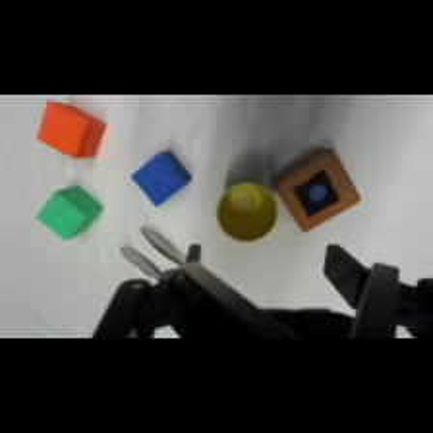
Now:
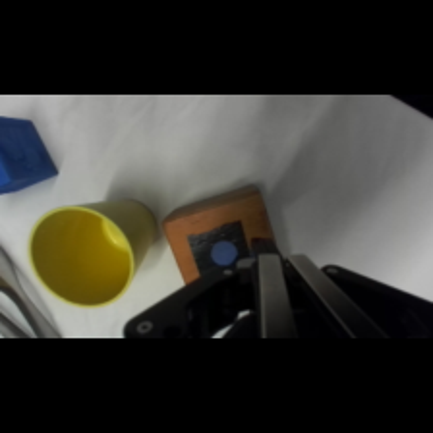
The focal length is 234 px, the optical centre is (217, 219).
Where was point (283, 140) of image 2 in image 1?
[332, 113]
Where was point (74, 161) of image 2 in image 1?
[201, 167]
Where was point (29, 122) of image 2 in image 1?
[170, 151]
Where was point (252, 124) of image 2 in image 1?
[310, 110]
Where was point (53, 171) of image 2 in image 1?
[188, 178]
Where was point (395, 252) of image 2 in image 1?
[425, 163]
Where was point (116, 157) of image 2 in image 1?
[228, 157]
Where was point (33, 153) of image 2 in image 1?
[181, 169]
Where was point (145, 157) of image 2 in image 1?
[246, 151]
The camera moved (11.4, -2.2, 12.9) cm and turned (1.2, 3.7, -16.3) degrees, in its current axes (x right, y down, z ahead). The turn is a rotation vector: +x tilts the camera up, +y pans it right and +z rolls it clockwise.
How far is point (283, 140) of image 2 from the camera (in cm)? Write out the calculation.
Same point in image 1: (332, 113)
Lens distortion: small
Corrected for the turn = (332, 113) rotated by (-1.2, -3.7, 16.3) degrees = (336, 155)
Disparity in x = 336 - 283 = 53 px
Pixels from centre = 336 - 217 = 119 px
Depth = (focal length * move right - pixels from centre * move ahead) / disparity = (234 * 11.4 - 119 * 12.9) / 53 = (2667.6 - 1535.1) / 53 = 1132.5 / 53 = 21.4 cm
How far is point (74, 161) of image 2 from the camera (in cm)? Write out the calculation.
Same point in image 1: (201, 167)
Lens distortion: small
Corrected for the turn = (201, 167) rotated by (-1.2, -3.7, 16.3) degrees = (201, 167)
Disparity in x = 201 - 74 = 127 px
Pixels from centre = 201 - 217 = -16 px
Depth = (focal length * move right - pixels from centre * move ahead) / disparity = (234 * 11.4 - (-16) * 12.9) / 127 = (2667.6 - (-206.4)) / 127 = 2874 / 127 = 22.6 cm
